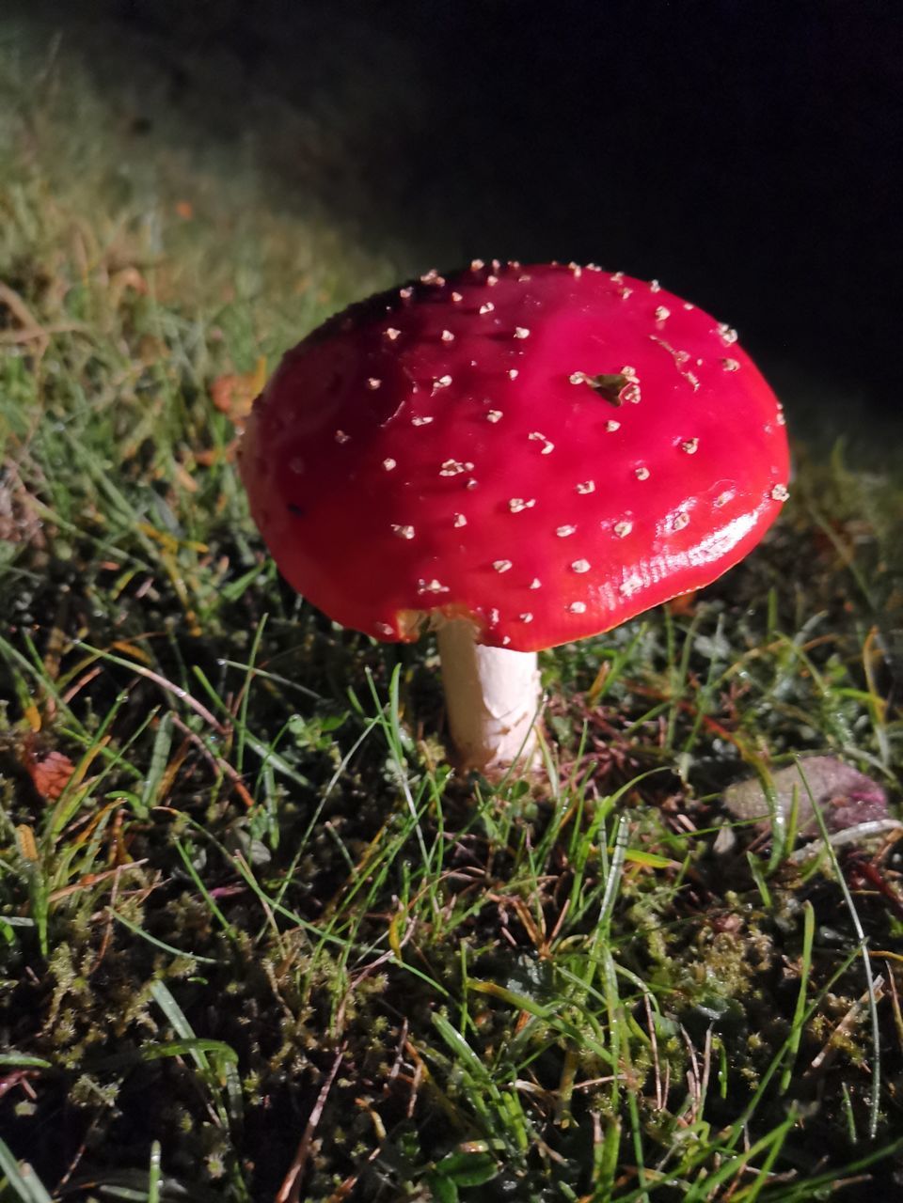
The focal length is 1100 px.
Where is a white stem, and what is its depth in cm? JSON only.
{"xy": [489, 700], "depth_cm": 27.7}
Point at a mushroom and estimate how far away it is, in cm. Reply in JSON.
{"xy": [511, 472], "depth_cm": 21.2}
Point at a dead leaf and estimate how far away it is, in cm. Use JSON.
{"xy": [239, 391], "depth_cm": 37.5}
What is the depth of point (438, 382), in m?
0.221
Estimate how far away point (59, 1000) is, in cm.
23.5
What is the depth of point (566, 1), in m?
0.441
